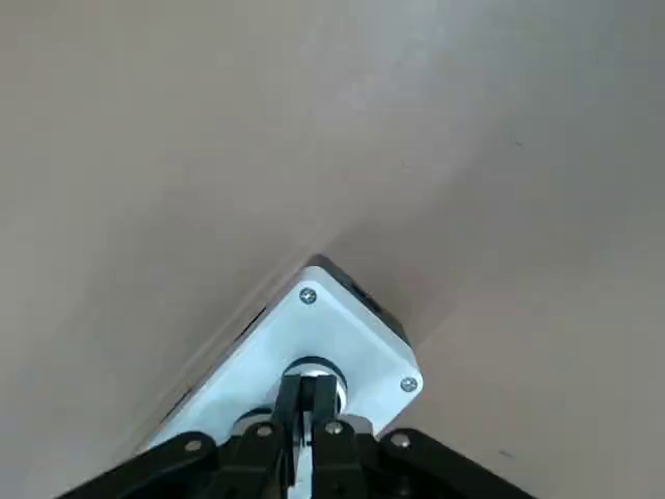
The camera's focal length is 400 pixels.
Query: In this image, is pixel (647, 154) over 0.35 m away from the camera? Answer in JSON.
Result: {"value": false}
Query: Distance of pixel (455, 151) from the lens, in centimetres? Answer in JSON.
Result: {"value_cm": 21.8}
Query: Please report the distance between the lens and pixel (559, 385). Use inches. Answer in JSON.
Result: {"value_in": 9.4}
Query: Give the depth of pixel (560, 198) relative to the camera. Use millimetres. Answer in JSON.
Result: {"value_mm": 221}
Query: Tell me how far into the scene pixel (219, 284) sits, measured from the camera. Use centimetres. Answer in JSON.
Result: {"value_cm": 23.6}
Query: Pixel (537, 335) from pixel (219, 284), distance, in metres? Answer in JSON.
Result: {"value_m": 0.189}
